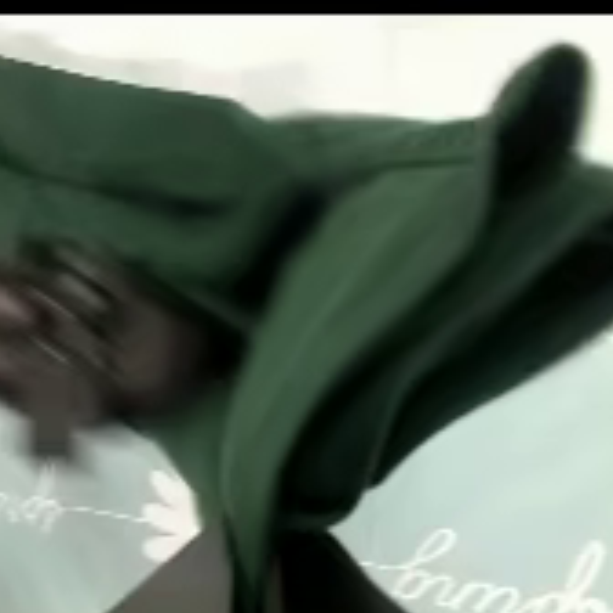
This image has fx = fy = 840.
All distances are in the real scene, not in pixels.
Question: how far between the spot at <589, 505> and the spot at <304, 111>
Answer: 23.1 cm

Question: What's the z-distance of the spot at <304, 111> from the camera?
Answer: 43.1 cm

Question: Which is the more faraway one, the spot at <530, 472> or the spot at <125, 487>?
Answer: the spot at <125, 487>

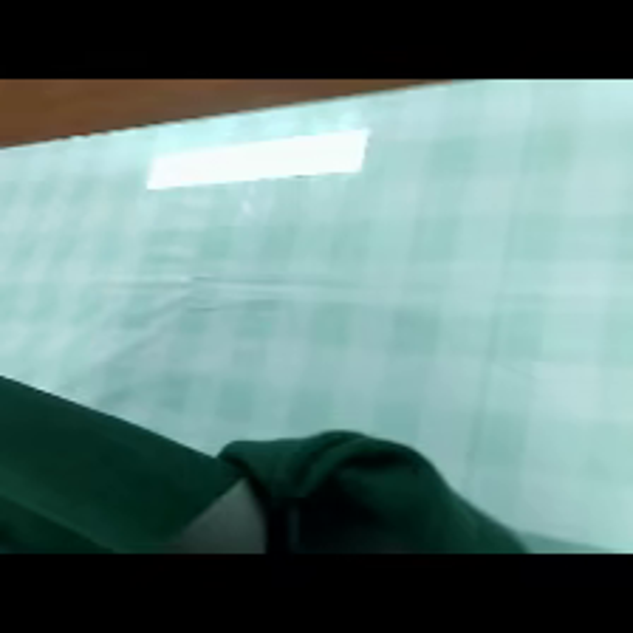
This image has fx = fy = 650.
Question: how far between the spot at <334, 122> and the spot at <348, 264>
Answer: 16.0 cm

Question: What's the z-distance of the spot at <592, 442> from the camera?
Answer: 43.0 cm

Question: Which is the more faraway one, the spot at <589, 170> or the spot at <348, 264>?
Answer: the spot at <348, 264>

